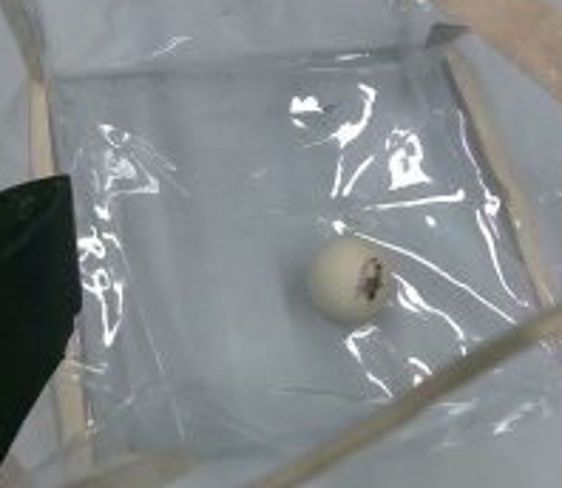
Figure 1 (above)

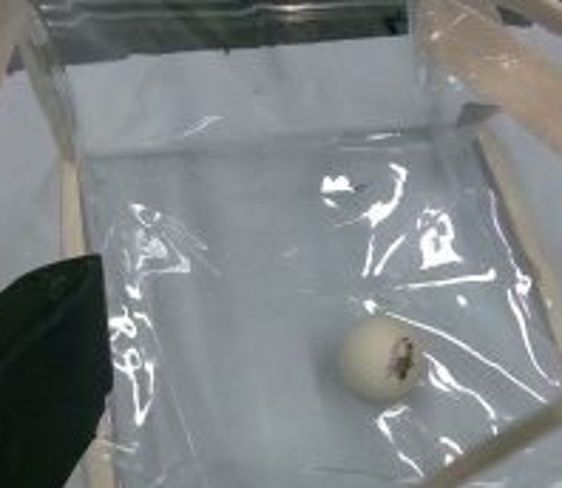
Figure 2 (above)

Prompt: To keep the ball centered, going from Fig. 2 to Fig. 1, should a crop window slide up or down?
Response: up

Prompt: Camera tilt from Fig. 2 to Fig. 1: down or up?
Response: down

